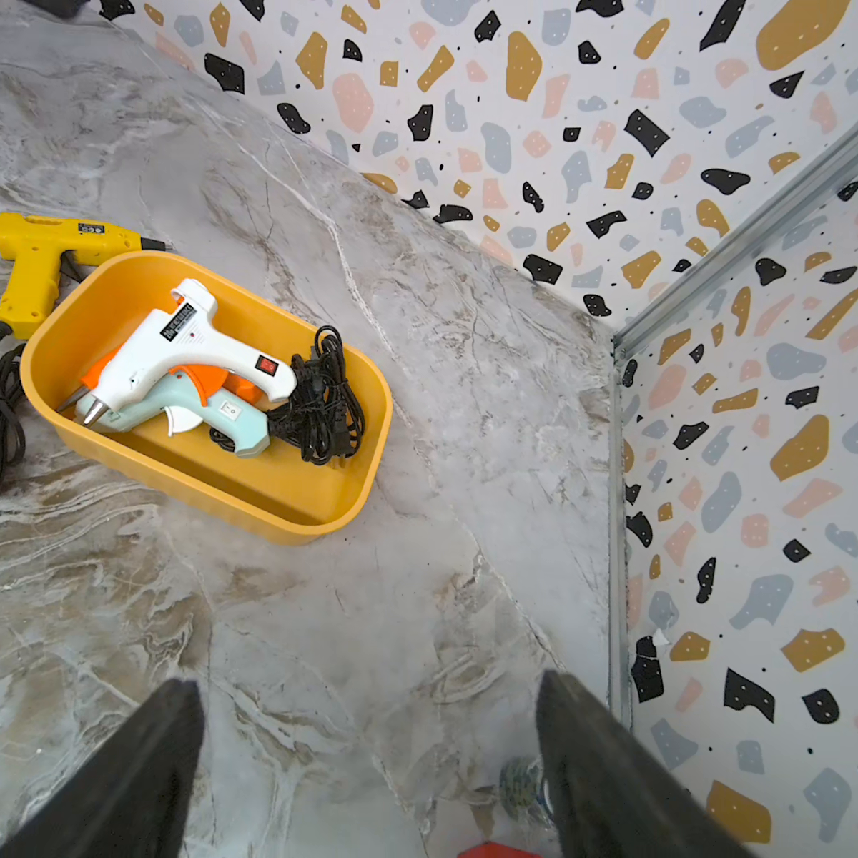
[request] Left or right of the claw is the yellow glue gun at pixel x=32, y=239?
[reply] Hmm, left.
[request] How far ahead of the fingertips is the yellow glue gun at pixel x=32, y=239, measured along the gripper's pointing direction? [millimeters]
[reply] 346 mm or so.
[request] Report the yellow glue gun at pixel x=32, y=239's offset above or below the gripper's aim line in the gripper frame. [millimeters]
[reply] You'd move 40 mm up.
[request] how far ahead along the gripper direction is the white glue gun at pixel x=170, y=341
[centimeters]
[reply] 25.5 cm from the fingertips.
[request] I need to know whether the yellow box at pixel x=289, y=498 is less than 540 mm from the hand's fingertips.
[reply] yes
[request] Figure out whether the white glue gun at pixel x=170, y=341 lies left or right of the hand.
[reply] Looks like left.
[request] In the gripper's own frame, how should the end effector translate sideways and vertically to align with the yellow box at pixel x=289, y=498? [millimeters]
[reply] It's 70 mm left and 136 mm down.
